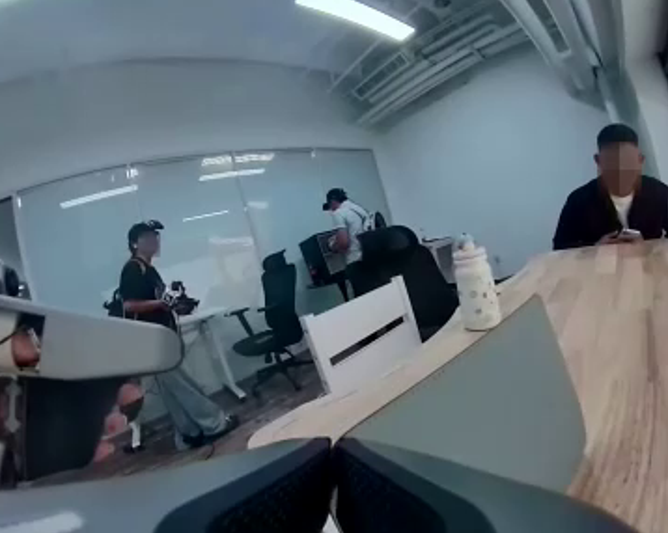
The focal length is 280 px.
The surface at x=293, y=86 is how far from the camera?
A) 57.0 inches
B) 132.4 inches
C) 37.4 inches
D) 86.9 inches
B)
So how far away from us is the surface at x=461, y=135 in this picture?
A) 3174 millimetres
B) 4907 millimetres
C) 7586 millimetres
A)
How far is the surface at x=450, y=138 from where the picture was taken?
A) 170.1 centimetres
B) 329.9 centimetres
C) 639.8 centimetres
B)
